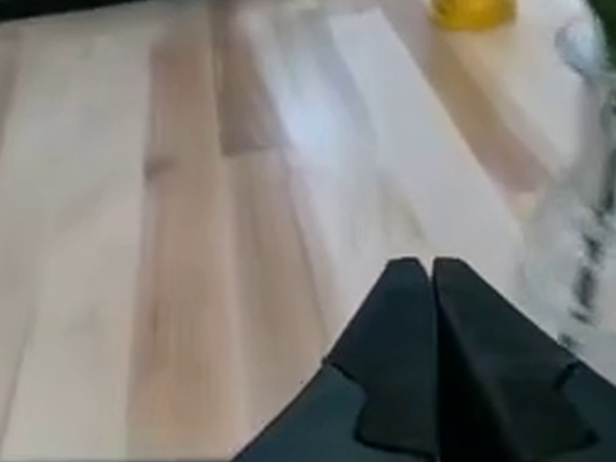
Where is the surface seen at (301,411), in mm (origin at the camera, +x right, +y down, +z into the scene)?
(0, 15, 67)

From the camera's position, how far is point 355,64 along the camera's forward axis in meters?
0.527

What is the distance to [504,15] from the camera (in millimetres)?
549

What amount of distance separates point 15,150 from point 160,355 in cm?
22.0

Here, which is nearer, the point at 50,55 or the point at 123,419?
the point at 123,419

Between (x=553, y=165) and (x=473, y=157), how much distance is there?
0.138 ft

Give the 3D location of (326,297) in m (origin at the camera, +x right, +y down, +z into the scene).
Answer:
(0.008, 0.027, 0.340)

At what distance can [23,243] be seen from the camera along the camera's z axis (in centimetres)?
40.1

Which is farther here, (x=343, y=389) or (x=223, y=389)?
(x=223, y=389)

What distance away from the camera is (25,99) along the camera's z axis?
545 mm

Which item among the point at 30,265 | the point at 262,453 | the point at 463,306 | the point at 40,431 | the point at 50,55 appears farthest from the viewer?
the point at 50,55

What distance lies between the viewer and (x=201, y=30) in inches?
24.03

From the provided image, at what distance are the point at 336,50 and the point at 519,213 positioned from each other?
0.755 feet

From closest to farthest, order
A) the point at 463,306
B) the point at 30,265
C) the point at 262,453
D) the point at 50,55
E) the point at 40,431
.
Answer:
the point at 262,453 → the point at 463,306 → the point at 40,431 → the point at 30,265 → the point at 50,55

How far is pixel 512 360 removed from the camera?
75 millimetres

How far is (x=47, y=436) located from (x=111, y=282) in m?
0.086

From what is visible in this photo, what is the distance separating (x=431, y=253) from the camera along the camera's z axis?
1.165ft

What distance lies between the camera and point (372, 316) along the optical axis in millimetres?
86

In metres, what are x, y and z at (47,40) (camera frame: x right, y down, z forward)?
(-0.206, -0.152, 0.628)

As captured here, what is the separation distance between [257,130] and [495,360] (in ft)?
1.314

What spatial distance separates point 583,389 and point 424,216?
312 millimetres

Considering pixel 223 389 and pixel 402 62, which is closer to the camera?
pixel 223 389

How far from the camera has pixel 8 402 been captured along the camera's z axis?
1.031 ft
